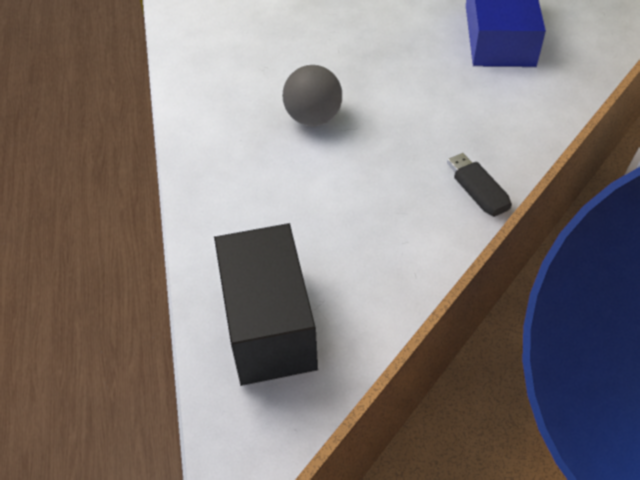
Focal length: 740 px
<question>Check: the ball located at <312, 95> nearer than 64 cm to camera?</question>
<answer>yes</answer>
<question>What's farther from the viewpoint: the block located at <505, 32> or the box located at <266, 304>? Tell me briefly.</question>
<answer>The farther one is the block.</answer>
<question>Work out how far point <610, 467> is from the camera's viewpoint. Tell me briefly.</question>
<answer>I'd estimate 30.1 cm.</answer>
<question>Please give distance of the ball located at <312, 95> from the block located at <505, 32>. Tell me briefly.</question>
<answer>The distance is about 14.7 cm.</answer>
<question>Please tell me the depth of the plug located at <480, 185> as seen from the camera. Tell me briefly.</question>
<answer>44.8 cm, roughly.</answer>
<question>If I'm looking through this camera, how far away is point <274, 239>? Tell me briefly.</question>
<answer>The depth is 38.4 cm.</answer>
